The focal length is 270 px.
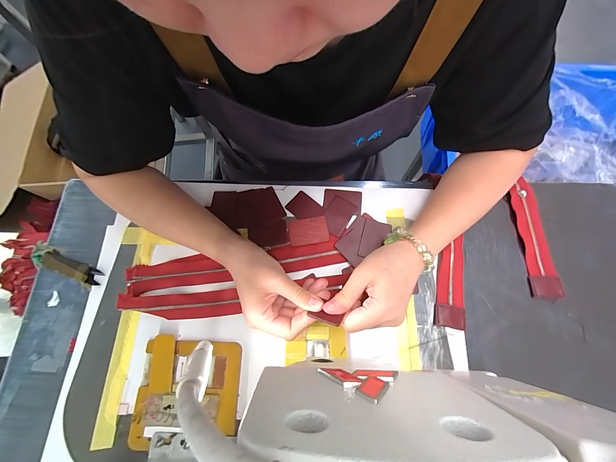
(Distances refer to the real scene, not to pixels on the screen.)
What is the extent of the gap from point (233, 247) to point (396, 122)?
23.1 cm

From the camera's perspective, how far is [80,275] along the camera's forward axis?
34.6cm

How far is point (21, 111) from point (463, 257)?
127.1cm

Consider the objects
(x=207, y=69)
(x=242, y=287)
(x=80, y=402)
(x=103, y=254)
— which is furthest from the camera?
(x=103, y=254)

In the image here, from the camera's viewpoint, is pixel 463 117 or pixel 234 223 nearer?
pixel 463 117

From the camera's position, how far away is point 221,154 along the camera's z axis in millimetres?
507

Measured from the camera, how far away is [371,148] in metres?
0.351

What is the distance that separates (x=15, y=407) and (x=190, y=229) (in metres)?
0.294

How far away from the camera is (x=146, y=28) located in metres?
0.191

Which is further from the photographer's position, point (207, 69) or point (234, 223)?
point (234, 223)

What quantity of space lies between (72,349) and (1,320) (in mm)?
540

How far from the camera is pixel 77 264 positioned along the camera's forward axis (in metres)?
0.352

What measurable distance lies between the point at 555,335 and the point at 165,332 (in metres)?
0.464

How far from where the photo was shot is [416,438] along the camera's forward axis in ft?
0.260

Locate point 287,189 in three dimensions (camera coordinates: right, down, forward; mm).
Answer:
(-29, -59, 380)

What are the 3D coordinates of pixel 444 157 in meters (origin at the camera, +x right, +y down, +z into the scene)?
(0.322, -0.174, 0.633)

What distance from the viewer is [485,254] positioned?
13.59 inches

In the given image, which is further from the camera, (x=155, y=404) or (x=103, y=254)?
(x=103, y=254)

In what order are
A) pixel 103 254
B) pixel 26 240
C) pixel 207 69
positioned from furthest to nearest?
pixel 26 240 → pixel 103 254 → pixel 207 69

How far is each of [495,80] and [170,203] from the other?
1.147 ft

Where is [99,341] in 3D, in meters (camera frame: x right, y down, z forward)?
(-0.255, 0.135, 0.328)

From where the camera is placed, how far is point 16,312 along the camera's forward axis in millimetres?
610

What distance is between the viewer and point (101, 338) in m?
0.329
